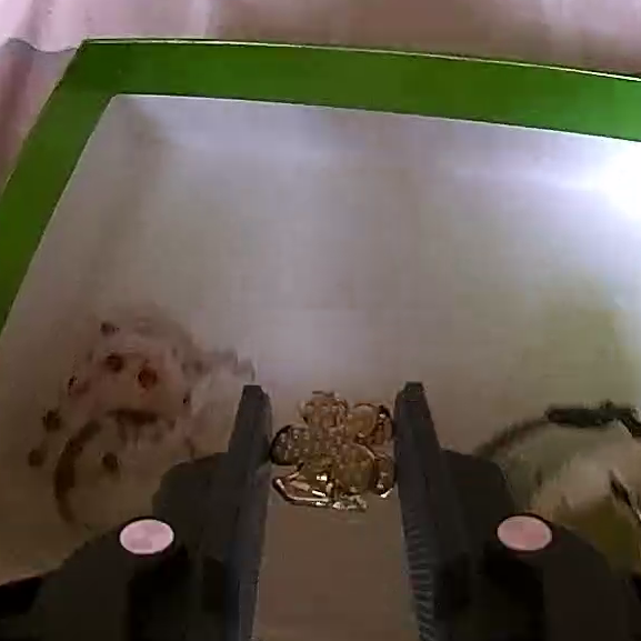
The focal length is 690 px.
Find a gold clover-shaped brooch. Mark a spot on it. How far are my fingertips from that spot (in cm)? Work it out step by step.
Where the fingertips would meet: at (343, 423), depth ≈ 12.9 cm
Gold clover-shaped brooch: at (329, 452), depth ≈ 13.3 cm
Ahead = object depth − fingertip depth = 13.3 − 12.9 = 0.4 cm
Right of the fingertips ≈ -0.3 cm
Down from the fingertips ≈ 0.7 cm
Distance = √(ahead² + right² + down²) = √(0.4² + (-0.3)² + 0.7²) = 0.9 cm
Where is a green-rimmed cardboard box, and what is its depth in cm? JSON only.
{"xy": [416, 87], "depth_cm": 25.8}
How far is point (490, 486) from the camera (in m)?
0.094
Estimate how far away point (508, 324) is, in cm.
26.1
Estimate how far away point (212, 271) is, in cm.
29.2
